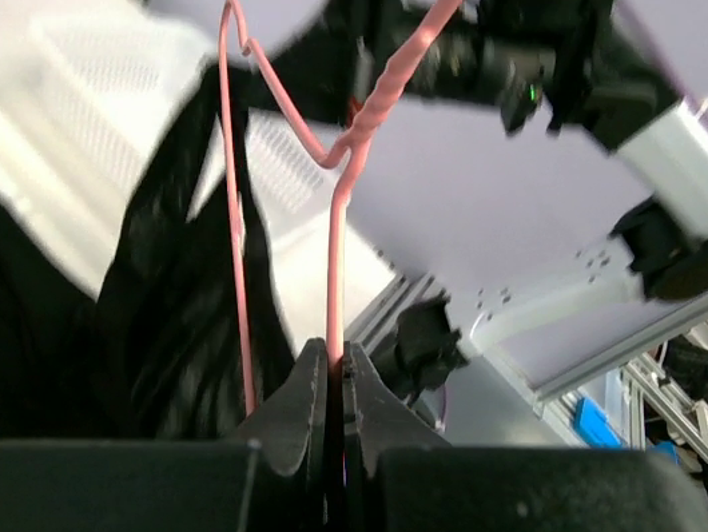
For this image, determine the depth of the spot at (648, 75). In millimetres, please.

Roughly 338 millimetres

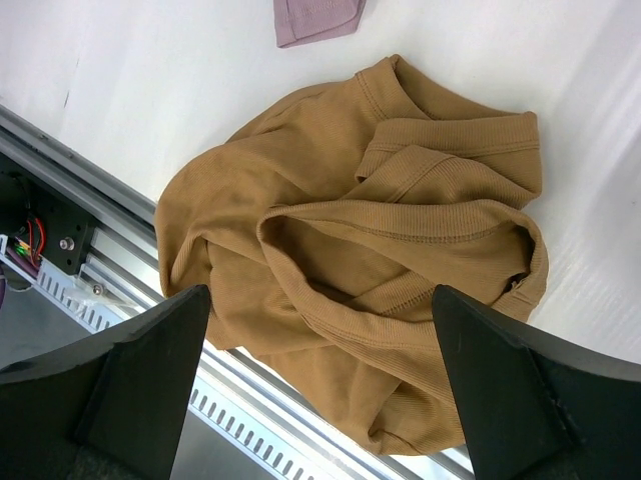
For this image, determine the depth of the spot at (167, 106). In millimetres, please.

Roughly 343 millimetres

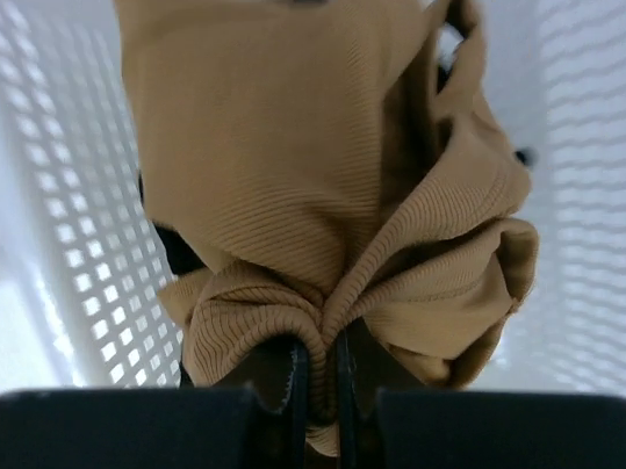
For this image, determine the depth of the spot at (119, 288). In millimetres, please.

Roughly 269 millimetres

